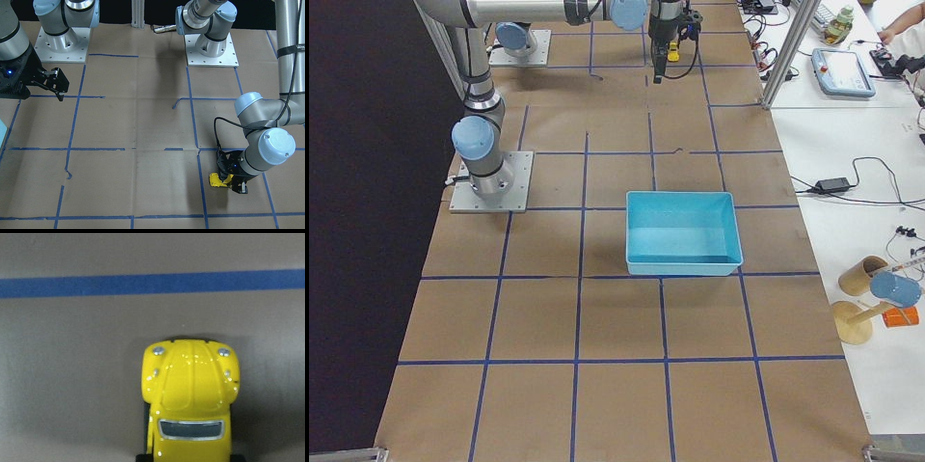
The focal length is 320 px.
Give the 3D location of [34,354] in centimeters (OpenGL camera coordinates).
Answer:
(-6.4, -0.4, -17.7)

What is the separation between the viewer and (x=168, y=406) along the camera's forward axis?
0.472 ft

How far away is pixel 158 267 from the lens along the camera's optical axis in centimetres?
16.9

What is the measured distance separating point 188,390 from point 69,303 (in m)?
0.079

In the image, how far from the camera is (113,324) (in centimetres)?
17.3

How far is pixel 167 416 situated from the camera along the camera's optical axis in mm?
143

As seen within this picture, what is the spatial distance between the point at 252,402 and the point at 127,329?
8.0 centimetres

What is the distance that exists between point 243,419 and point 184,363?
2.20 inches

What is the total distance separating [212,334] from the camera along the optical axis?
6.75 inches

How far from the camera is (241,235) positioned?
0.165m

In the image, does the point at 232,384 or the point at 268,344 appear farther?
the point at 268,344

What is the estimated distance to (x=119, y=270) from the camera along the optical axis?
6.69 inches

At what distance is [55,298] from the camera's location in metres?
0.173

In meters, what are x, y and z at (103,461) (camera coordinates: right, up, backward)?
(-0.028, -0.065, -0.183)

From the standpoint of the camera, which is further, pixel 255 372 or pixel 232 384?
pixel 255 372

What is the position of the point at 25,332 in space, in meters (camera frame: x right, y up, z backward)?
(-0.068, 0.008, -0.176)

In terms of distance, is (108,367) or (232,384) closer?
(232,384)

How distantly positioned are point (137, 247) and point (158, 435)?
9.6 centimetres

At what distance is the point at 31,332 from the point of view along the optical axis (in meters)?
0.176

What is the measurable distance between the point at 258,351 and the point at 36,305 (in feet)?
0.400
